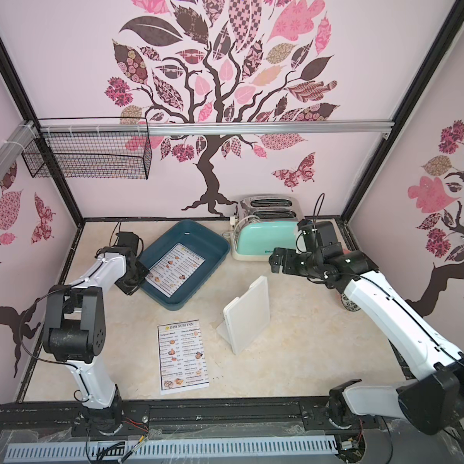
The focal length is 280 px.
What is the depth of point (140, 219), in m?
1.260
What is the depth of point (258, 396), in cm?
79.4
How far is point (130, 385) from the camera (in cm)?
80.8
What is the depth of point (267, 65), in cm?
81.8
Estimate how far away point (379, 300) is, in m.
0.487
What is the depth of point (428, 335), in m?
0.440
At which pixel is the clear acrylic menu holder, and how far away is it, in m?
(246, 317), 0.755 m
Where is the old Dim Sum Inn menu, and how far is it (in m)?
(181, 353), 0.871 m
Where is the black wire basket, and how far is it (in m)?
(86, 149), 0.967 m
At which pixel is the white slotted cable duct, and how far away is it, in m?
(329, 444), 0.719 m
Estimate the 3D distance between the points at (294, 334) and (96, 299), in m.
0.662
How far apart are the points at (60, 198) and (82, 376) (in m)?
0.804
